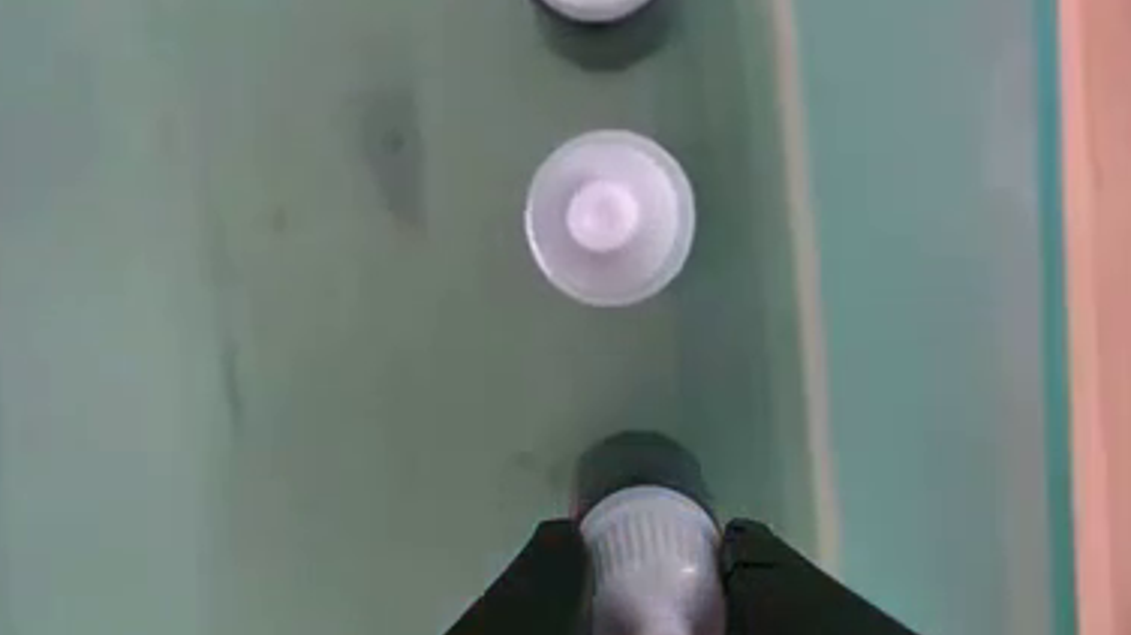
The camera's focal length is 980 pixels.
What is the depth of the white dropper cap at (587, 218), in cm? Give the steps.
Physical size ~ 1.6 cm
Edges: (527, 218), (693, 218)
Size in pixels = 693 - 527 = 166 px
Depth = focal length * physical size / size in pixels = 980 * 1.6 / 166 = 9.4 cm
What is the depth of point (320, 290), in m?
0.14
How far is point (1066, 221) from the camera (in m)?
0.13
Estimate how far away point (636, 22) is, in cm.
13.0
